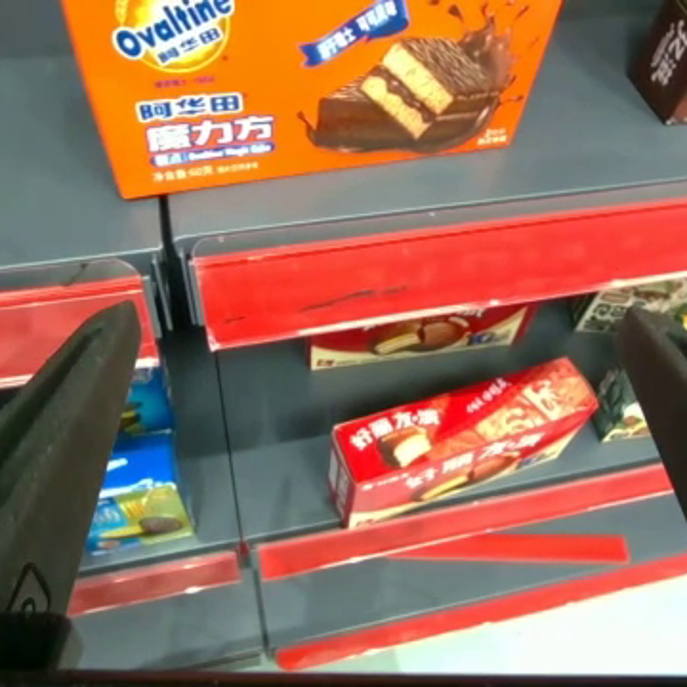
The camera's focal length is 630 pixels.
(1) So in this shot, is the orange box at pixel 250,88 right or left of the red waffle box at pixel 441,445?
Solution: left
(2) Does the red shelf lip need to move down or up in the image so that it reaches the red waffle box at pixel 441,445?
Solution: down
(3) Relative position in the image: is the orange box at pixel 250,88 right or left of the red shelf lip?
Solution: left
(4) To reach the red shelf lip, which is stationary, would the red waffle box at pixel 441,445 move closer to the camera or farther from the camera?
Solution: closer
